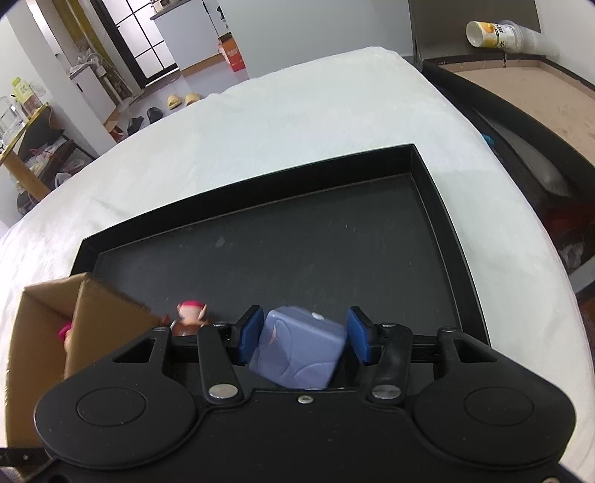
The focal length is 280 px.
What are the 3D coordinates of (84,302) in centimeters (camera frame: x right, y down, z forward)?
(-13.3, 3.4, 12.4)

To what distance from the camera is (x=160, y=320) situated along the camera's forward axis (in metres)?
0.18

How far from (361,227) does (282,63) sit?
1.31 m

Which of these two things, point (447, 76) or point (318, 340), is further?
point (447, 76)

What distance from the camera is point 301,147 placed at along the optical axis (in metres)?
0.28

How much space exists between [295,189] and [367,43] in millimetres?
1306

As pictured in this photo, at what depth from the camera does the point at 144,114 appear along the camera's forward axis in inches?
67.89

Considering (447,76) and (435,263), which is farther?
(447,76)

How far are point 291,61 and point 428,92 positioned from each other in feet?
3.74

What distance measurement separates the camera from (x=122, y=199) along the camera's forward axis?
0.35m

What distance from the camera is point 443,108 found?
0.27 m

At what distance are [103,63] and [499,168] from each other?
3.22 m

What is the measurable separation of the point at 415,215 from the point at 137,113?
8.048 feet

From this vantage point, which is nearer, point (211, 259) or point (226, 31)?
point (211, 259)

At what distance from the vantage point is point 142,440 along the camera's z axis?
0.04 m

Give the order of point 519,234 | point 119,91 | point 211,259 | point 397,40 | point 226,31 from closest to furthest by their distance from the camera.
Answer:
point 519,234
point 211,259
point 397,40
point 226,31
point 119,91

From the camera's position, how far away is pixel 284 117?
328 mm

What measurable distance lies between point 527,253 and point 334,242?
0.492 feet

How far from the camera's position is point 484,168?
0.21 metres

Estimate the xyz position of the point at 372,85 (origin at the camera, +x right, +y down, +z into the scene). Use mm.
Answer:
(89, -216, 321)

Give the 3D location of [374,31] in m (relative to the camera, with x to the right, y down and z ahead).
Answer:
(0.329, -1.039, 1.019)

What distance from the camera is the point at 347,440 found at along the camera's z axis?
0.04 metres

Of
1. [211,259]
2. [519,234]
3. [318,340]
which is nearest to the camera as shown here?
[318,340]
